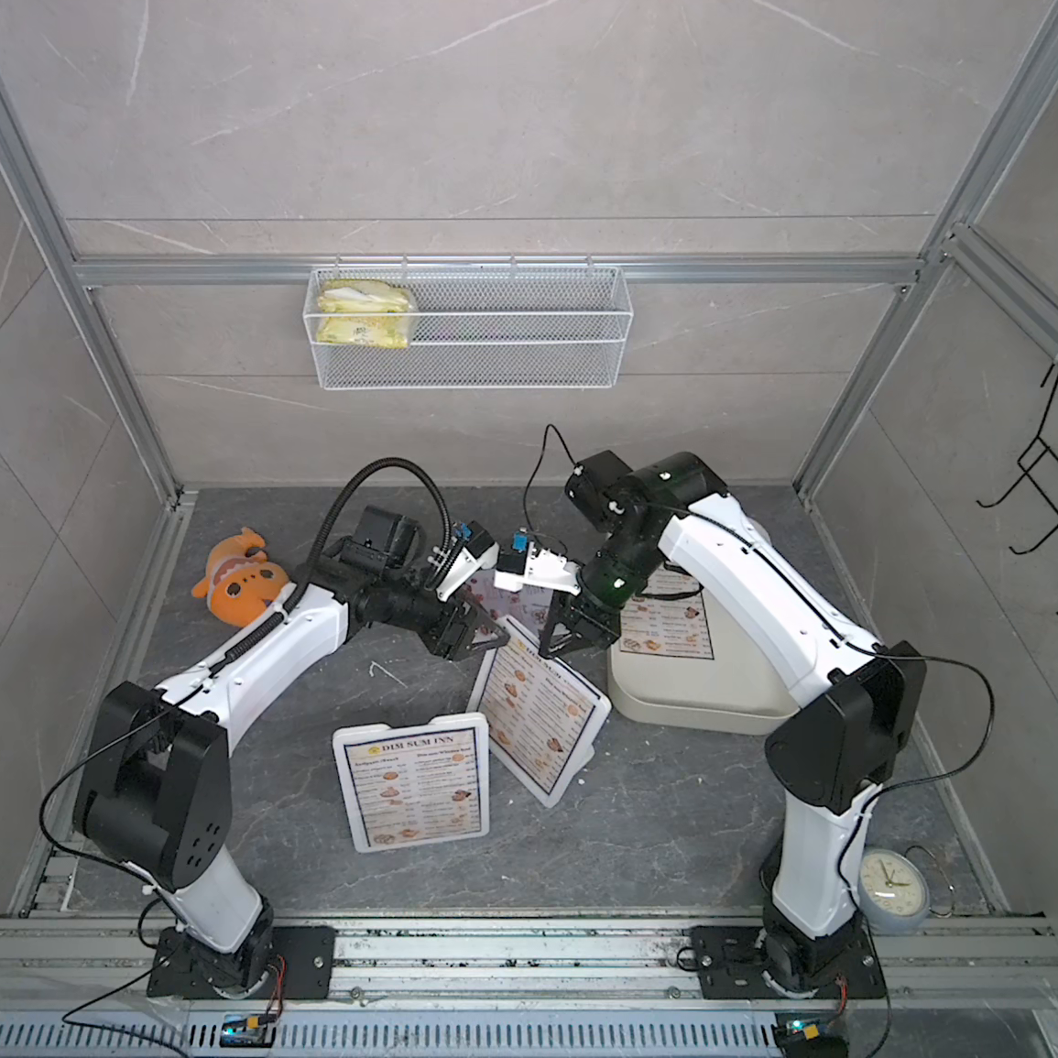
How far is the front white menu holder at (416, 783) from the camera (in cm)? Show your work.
Opposite edges: (340, 791), (491, 775)
Actual size: about 17.3 cm
Size in pixels = sqrt((491 - 340)^2 + (791 - 775)^2) = 152 px
Focal length: about 670 px
Depth = focal length * actual size / size in pixels = 670 * 17.3 / 152 = 76.3 cm
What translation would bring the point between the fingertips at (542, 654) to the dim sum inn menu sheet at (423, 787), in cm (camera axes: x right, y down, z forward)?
-13.6, 15.3, 0.3
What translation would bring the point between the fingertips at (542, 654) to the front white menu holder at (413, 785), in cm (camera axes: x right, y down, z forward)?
-14.8, 15.0, 0.0
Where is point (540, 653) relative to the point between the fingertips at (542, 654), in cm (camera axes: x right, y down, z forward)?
-0.3, -0.3, -0.9
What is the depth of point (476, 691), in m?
0.887
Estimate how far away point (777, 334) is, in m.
1.029
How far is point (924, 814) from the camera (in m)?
0.861
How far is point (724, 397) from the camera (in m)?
1.121
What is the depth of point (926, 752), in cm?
96.9
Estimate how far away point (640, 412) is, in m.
1.154
